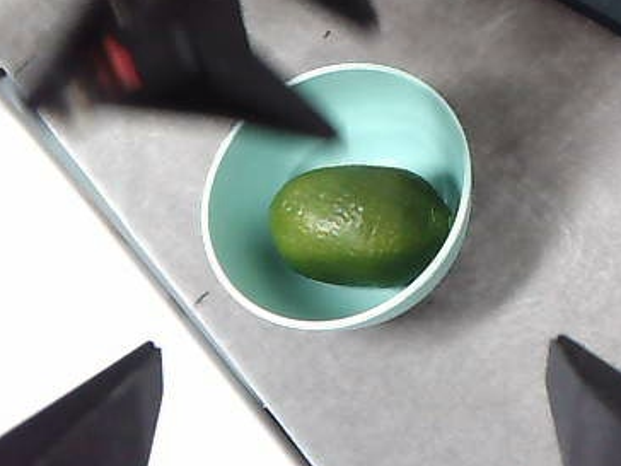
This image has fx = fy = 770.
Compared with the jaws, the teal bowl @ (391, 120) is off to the right.
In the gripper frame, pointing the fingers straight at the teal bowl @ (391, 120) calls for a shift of 17 mm right and 32 mm down.
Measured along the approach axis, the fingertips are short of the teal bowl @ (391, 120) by 240 mm.
